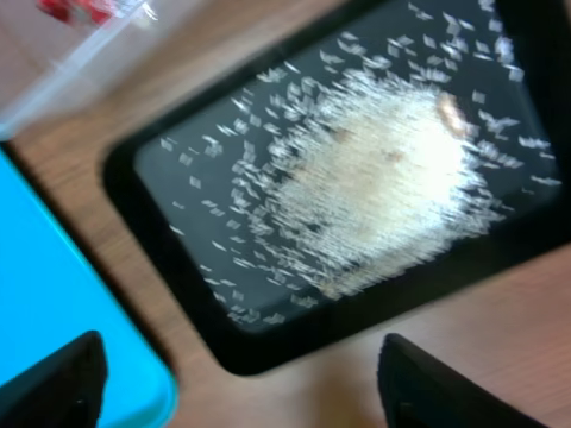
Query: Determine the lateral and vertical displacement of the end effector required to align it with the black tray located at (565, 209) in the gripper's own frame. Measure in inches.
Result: It's 8.4 inches to the right and 1.3 inches down in the gripper's frame.
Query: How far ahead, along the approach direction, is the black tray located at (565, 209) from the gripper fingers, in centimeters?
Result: Looks like 16.1 centimeters.
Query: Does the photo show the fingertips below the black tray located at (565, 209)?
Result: Yes.
